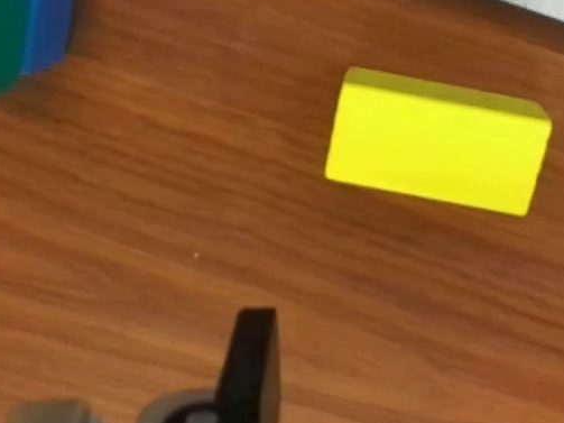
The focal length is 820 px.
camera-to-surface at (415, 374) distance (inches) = 11.3
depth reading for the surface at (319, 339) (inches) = 11.4
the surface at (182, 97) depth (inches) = 10.7
